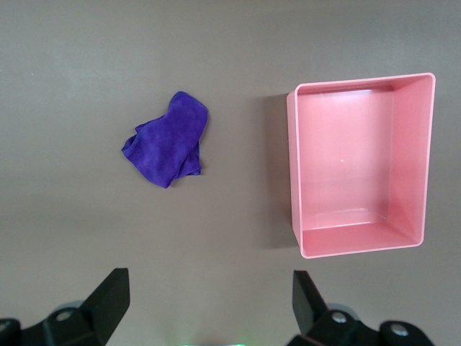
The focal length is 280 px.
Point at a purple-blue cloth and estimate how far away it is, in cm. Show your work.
Position in the image: (163, 151)
Opposite edges: (141, 173), (206, 117)
Span in the image = √((206 − 141)² + (173 − 117)²) = 86 px
Real span ≈ 17.1 cm
Distance = focal length × real span ÷ span in the image = 280 × 17.1 ÷ 86 = 55.7 cm
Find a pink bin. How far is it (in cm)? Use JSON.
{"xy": [359, 132], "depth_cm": 58.0}
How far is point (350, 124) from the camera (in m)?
0.57
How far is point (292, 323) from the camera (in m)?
0.69
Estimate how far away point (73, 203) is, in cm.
59.0
